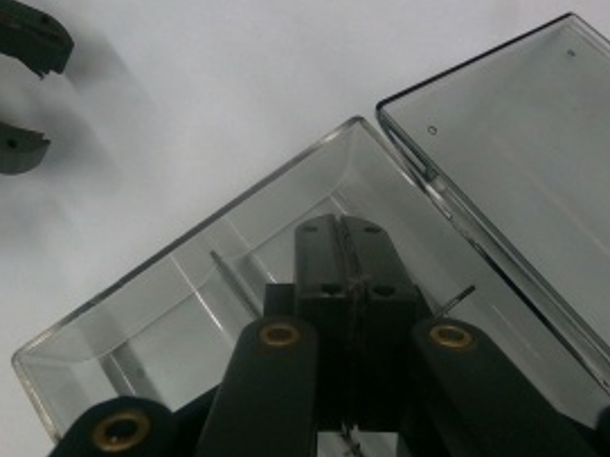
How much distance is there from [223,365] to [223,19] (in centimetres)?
15.3

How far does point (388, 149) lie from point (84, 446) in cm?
12.0

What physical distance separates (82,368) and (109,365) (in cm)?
1.0

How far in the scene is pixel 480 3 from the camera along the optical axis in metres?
0.223

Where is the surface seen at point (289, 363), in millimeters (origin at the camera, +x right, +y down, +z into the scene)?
(-2, 19, 67)

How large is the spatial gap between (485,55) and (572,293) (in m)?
0.105

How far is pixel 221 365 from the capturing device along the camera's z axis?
17.0 centimetres

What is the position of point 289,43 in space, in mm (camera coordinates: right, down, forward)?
(-7, -82, 217)

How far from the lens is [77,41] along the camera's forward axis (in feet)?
0.718

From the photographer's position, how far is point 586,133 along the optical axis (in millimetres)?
200

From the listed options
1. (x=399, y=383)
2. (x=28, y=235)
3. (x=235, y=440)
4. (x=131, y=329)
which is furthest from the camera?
(x=28, y=235)

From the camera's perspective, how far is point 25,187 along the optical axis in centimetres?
19.5

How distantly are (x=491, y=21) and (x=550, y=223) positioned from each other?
9.6 cm

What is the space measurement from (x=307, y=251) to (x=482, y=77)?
15.2cm

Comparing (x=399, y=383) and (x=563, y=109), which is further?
(x=563, y=109)

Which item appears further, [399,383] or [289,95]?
[289,95]

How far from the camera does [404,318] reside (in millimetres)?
80

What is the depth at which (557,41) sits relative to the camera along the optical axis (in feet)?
0.707

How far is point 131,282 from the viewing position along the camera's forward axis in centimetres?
13.8

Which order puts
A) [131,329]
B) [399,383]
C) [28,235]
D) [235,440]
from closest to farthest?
[235,440], [399,383], [131,329], [28,235]

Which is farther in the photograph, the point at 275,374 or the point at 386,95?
the point at 386,95

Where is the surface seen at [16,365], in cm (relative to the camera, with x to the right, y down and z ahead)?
(-7.6, 3.6, 12.6)

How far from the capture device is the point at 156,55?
216 mm
